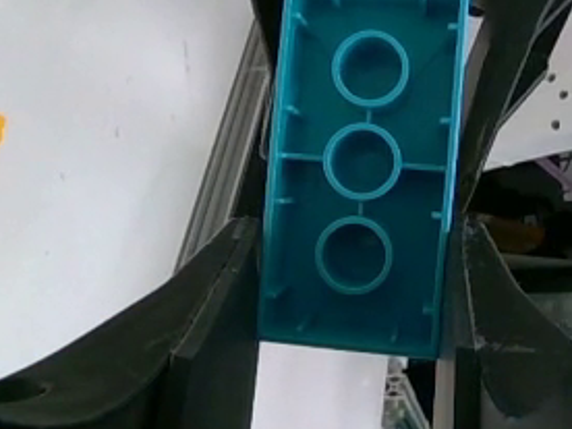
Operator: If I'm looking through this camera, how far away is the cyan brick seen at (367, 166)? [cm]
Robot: 13.7 cm
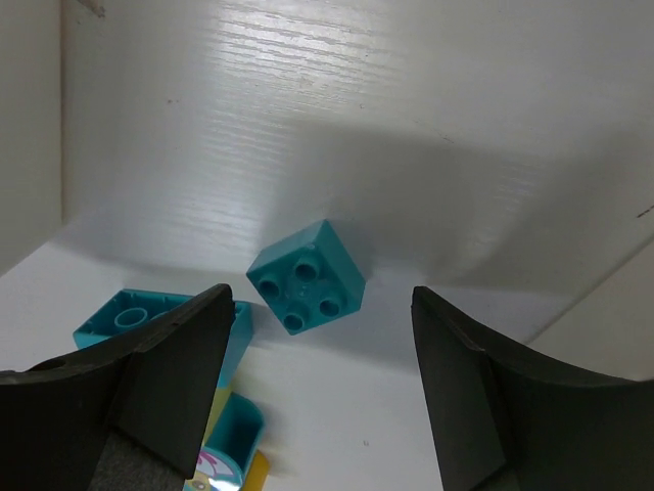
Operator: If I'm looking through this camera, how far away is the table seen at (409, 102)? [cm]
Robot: 12.8 cm
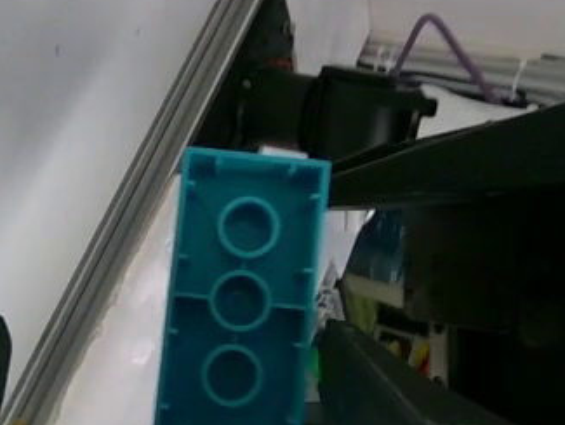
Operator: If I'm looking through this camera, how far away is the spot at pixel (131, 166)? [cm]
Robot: 45.1 cm
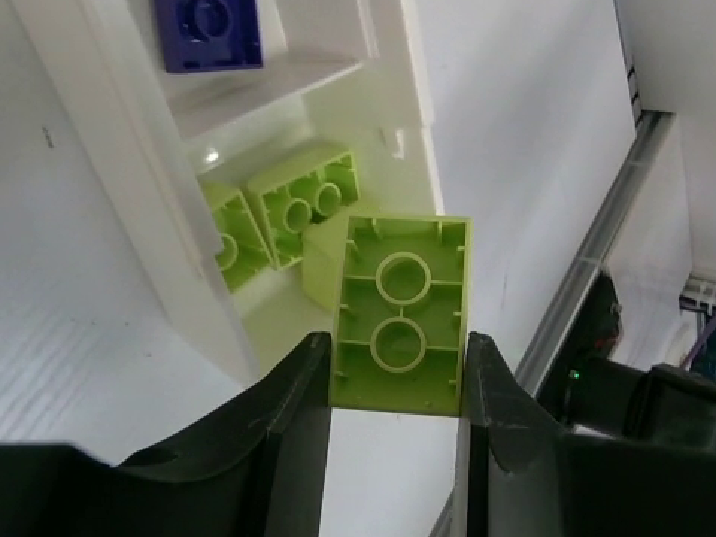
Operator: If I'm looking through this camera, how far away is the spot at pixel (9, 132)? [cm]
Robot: 17.2 cm
